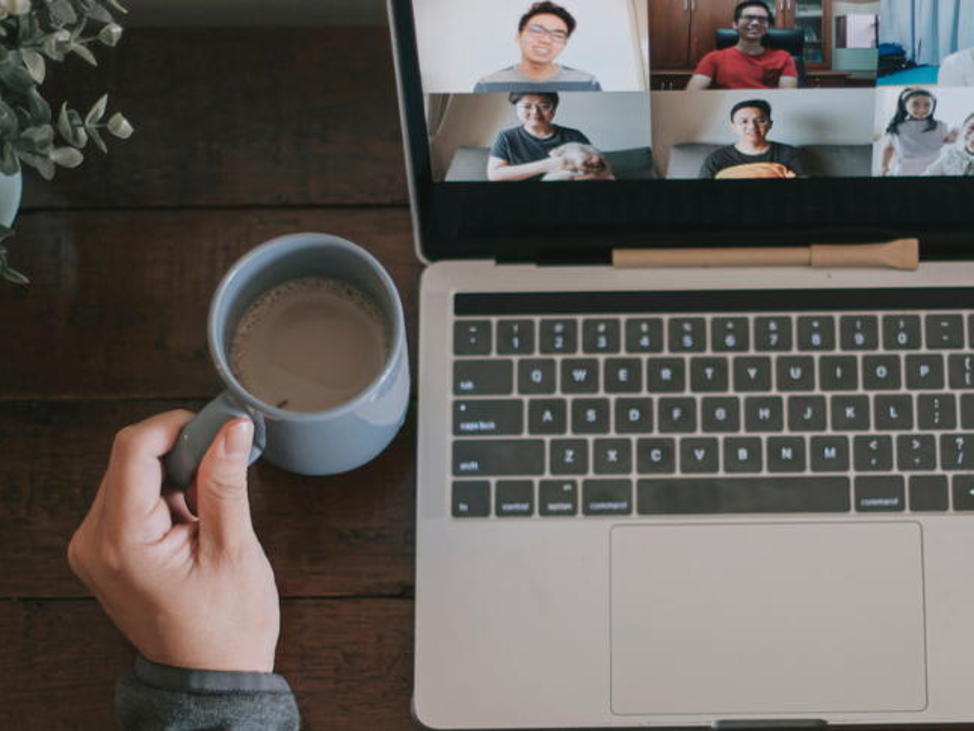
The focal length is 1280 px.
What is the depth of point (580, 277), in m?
0.582
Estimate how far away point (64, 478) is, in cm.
58.9
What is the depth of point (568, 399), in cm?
56.4
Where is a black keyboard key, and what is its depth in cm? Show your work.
Pixel: (745, 496)
Edges: (639, 497), (852, 494)
Size in pixels = sqrt((852 - 639)**2 + (497 - 494)**2) = 213 px
Physical size ~ 9.2 cm
Depth = focal length * physical size / size in pixels = 1280 * 9.2 / 213 = 55.3 cm
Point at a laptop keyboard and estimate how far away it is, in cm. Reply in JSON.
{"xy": [763, 402], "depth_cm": 56.4}
